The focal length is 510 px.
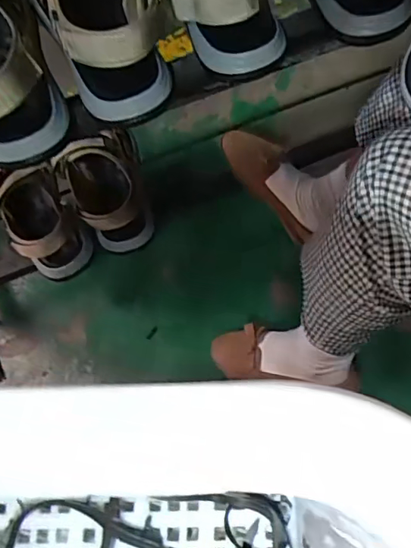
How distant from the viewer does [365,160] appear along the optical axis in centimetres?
42.0

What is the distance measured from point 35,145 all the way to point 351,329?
0.366m

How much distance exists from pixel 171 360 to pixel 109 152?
0.349m

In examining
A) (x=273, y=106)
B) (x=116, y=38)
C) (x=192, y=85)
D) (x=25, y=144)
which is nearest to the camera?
(x=116, y=38)

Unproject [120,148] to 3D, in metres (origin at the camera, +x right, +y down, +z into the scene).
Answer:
(-0.124, -0.184, 0.762)

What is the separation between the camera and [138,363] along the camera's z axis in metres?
0.851

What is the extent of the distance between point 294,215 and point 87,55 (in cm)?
40.5

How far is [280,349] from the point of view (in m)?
0.744

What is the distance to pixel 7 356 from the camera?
0.892m

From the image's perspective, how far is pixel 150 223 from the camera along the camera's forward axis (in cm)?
78.4

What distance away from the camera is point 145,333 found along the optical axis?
0.878 metres

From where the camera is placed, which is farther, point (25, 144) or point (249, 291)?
point (249, 291)

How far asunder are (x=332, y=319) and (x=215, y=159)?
435 millimetres

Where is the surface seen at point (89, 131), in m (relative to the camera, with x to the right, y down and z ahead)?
(-0.119, -0.147, 0.541)

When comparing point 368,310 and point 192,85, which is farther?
point 192,85

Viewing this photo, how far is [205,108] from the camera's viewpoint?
3.169 ft

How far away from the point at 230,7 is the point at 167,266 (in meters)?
0.498

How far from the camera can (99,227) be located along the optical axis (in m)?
0.747

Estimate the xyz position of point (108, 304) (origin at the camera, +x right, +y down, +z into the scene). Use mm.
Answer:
(-169, 54, 914)

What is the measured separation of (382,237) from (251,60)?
0.224 m

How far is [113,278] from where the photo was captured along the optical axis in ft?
2.967

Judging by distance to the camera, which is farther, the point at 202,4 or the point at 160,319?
the point at 160,319

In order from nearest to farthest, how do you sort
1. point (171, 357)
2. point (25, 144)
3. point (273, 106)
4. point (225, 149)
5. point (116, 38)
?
1. point (116, 38)
2. point (25, 144)
3. point (225, 149)
4. point (171, 357)
5. point (273, 106)
